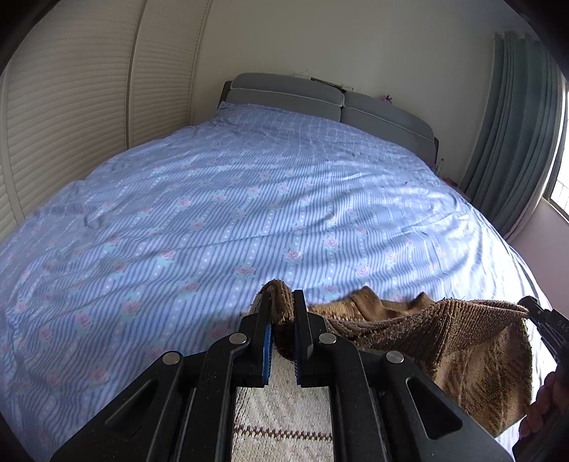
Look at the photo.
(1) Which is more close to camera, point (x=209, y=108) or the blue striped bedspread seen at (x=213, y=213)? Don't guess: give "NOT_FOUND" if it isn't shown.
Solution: the blue striped bedspread seen at (x=213, y=213)
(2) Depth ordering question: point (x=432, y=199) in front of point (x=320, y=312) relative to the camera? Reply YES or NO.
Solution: NO
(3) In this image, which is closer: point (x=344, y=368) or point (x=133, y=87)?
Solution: point (x=344, y=368)
